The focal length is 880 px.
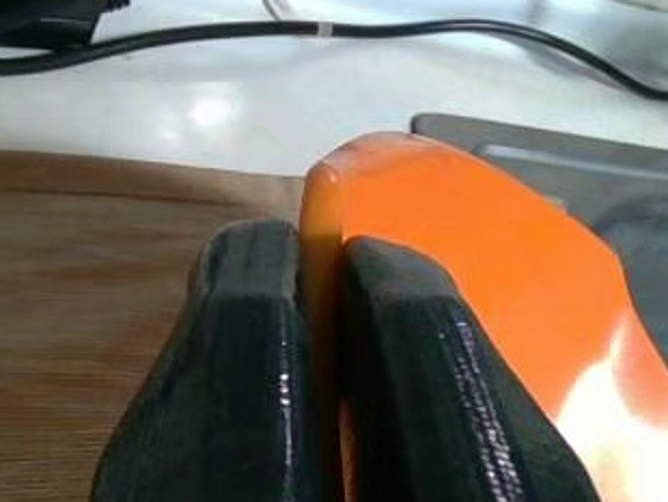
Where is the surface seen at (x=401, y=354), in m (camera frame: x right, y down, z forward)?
(0.005, 0.008, 0.072)

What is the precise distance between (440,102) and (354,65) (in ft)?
0.141

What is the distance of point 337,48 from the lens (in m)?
0.383

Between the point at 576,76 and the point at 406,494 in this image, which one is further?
the point at 576,76

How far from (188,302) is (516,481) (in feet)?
0.103

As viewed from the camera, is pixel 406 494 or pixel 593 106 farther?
pixel 593 106

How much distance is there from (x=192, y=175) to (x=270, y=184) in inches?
1.10

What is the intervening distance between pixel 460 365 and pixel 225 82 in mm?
274

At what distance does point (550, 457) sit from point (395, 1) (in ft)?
1.191

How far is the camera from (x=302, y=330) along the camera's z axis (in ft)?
0.239

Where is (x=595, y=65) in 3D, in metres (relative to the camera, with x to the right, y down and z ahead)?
(0.134, -0.096, 0.460)

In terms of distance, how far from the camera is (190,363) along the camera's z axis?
68 millimetres

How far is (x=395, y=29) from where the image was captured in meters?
0.407

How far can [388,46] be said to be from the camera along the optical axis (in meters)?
0.405

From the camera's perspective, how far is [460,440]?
0.065m

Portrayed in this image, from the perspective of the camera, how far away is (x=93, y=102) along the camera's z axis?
0.951 ft

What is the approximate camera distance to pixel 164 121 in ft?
0.982

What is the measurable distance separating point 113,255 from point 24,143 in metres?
0.052

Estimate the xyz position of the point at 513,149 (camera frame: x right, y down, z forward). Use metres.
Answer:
(0.077, -0.045, 0.387)

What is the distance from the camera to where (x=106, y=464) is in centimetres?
6.8
